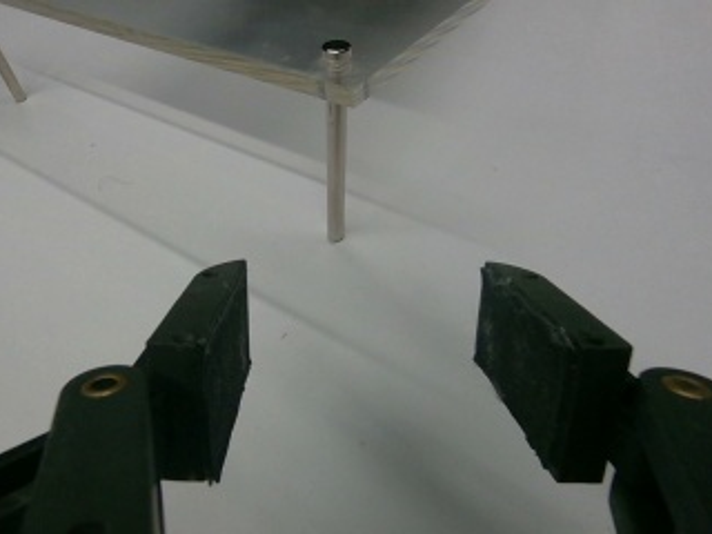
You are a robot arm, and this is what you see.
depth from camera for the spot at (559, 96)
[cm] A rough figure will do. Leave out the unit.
21
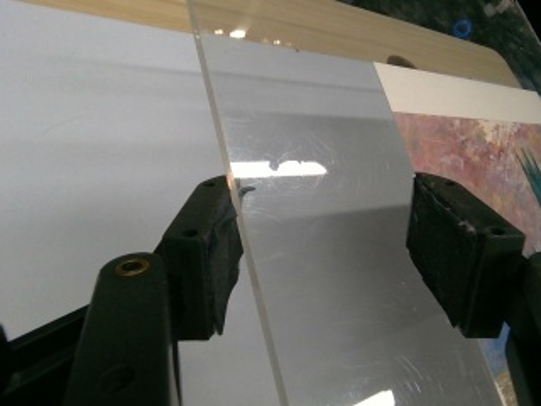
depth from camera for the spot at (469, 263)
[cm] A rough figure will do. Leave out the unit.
7
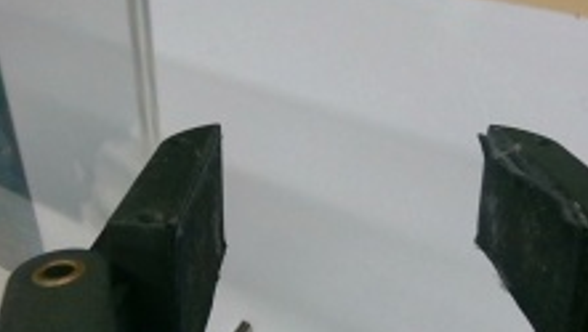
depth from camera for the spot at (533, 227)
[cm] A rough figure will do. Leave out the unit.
8
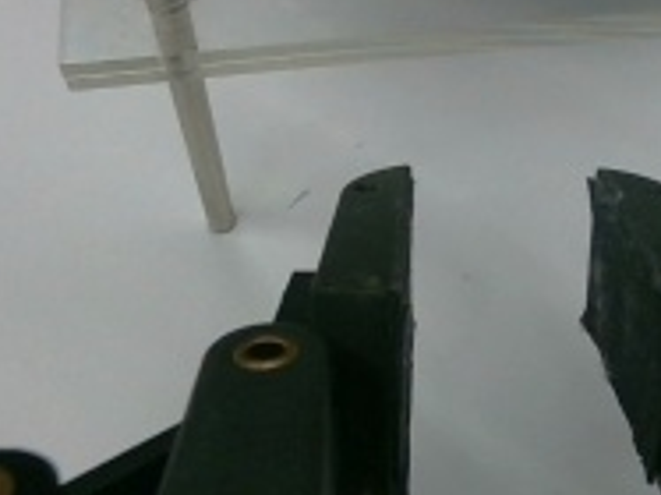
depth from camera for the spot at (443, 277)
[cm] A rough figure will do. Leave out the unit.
16
